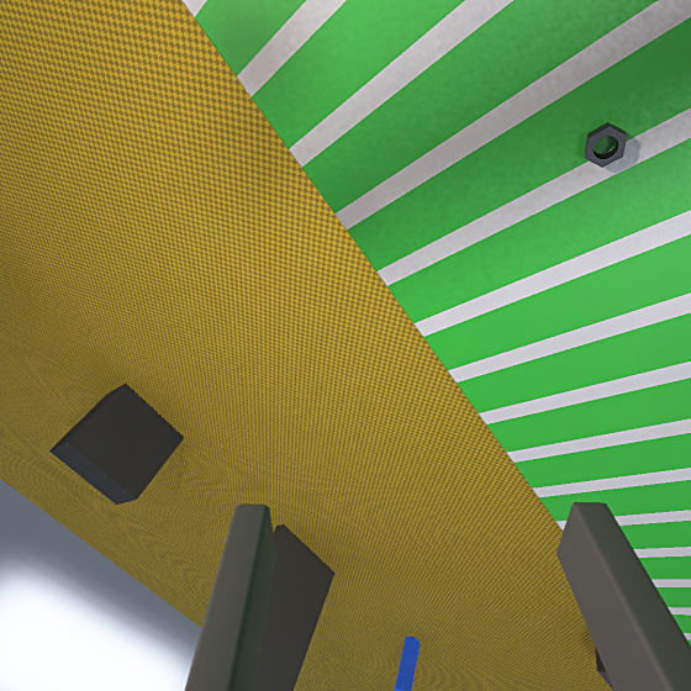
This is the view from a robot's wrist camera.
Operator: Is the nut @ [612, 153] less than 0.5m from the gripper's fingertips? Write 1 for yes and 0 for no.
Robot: 1
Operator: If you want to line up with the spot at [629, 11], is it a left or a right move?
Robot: right
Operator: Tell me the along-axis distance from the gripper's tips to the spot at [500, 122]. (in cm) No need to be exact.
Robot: about 24cm
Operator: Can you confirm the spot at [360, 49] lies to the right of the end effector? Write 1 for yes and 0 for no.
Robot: 0
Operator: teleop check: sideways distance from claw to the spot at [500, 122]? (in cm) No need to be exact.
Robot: right 7cm
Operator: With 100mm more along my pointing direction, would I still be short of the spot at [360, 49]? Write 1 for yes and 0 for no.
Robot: 1
